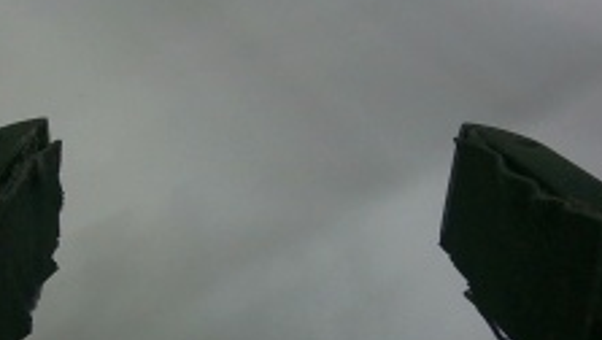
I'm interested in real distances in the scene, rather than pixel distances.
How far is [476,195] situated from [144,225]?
0.355 feet

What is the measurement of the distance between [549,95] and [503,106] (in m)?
0.02

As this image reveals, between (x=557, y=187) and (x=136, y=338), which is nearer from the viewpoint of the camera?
(x=557, y=187)

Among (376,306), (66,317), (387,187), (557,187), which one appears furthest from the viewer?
(387,187)

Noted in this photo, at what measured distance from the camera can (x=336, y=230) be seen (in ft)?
0.61

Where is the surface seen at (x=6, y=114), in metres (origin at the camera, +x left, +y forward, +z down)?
(0.102, 0.189, -0.019)

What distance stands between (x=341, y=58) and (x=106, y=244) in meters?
0.12

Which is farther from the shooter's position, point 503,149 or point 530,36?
point 530,36

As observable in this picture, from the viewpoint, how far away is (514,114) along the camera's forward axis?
0.767 feet

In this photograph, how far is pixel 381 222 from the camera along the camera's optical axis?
0.628 feet

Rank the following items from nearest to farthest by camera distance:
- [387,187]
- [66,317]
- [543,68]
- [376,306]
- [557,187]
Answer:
[557,187]
[66,317]
[376,306]
[387,187]
[543,68]

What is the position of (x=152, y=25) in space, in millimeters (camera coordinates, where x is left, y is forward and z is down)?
(61, 232, -59)

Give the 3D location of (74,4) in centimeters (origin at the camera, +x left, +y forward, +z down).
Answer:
(9.5, 23.2, -7.0)

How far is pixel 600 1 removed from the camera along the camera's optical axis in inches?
11.58

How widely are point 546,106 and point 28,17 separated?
0.21 metres

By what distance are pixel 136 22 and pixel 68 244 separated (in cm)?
10.6

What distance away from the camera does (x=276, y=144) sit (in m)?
0.20

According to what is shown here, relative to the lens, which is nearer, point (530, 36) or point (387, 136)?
point (387, 136)

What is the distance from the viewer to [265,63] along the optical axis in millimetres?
229

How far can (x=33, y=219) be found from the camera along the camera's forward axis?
0.08 metres

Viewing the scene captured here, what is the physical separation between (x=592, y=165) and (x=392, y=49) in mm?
82

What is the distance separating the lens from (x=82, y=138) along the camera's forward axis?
0.19 meters

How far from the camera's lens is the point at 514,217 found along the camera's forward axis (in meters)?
0.09
